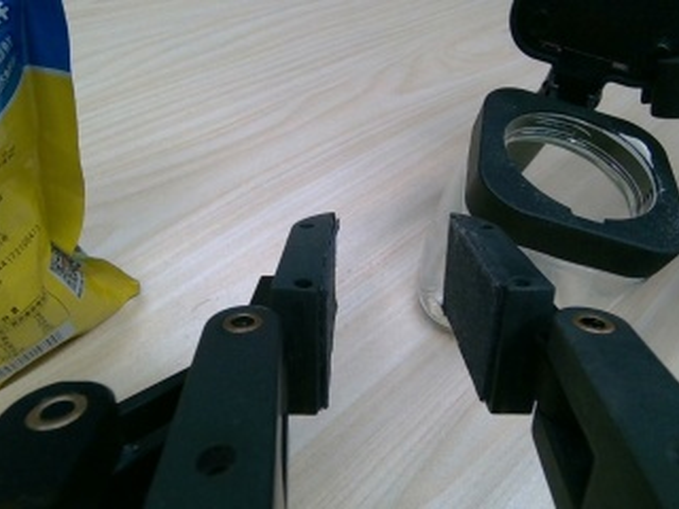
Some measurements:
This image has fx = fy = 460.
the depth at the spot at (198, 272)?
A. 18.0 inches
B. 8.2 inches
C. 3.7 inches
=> B
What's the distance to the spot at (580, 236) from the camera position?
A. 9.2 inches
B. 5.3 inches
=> B
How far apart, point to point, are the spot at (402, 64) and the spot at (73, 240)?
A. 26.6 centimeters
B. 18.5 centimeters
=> A
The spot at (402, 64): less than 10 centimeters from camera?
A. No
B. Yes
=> A
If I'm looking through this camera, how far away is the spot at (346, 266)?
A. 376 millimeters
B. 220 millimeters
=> B
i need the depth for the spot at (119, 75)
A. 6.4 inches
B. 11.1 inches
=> B
